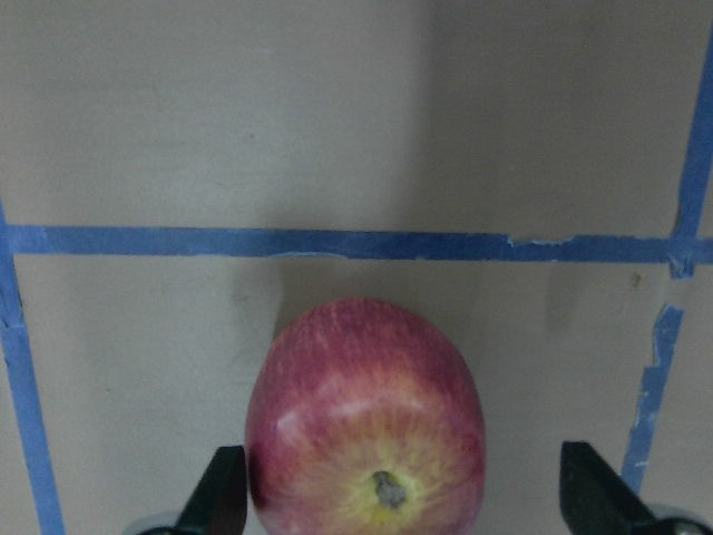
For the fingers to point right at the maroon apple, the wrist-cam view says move up.
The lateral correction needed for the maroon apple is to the left.
